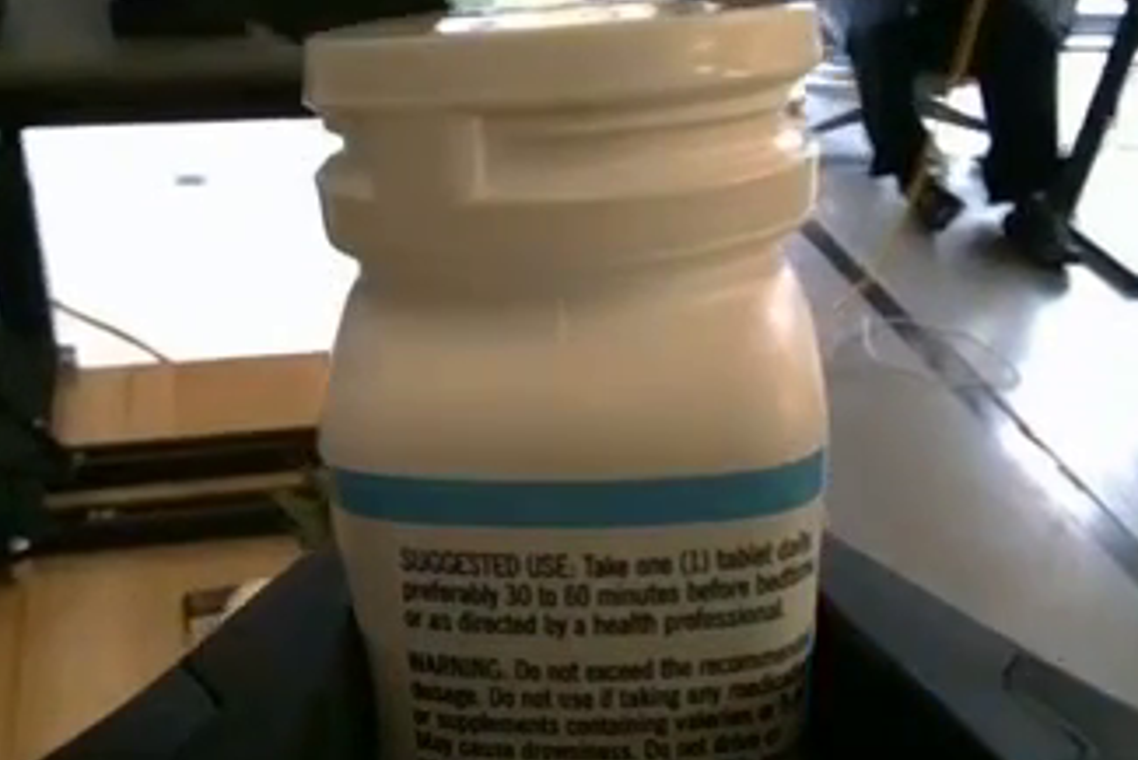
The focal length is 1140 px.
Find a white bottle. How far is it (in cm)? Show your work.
Location: (576, 425)
Opposite edges: (339, 509), (822, 495)
Size in the image = √((822 − 339)² + (509 − 495)²) = 483 px
Actual size ≈ 3.3 cm
Distance = focal length × actual size ÷ size in the image = 1140 × 3.3 ÷ 483 = 7.8 cm
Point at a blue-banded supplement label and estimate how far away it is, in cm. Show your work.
Location: (586, 611)
Opposite edges: (382, 740), (802, 724)
Size in the image = √((802 − 382)² + (740 − 724)²) = 420 px
Actual size ≈ 3.0 cm
Distance = focal length × actual size ÷ size in the image = 1140 × 3.0 ÷ 420 = 8.1 cm
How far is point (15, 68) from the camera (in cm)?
84.9
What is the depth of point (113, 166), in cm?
294.6
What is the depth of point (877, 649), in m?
0.076
